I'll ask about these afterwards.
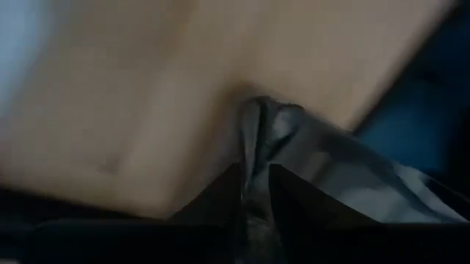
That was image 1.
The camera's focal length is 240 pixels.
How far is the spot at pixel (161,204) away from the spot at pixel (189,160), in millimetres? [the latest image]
65 millimetres

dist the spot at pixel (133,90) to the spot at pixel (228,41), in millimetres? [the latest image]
89 millimetres

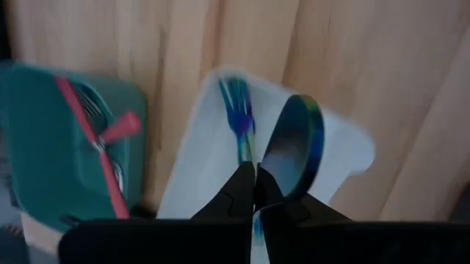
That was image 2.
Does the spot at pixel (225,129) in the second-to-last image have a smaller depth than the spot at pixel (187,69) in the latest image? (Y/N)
Y

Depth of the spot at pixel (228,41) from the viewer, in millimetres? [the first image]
194 millimetres

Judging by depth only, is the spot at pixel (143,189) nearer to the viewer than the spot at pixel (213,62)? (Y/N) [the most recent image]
N

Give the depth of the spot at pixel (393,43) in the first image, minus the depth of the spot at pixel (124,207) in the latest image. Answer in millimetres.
-63 millimetres

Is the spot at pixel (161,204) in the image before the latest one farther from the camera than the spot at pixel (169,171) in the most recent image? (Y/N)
N

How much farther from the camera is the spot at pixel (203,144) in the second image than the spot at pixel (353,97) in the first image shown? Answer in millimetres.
44 millimetres

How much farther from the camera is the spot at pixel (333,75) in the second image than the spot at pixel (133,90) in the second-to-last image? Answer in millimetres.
37 millimetres

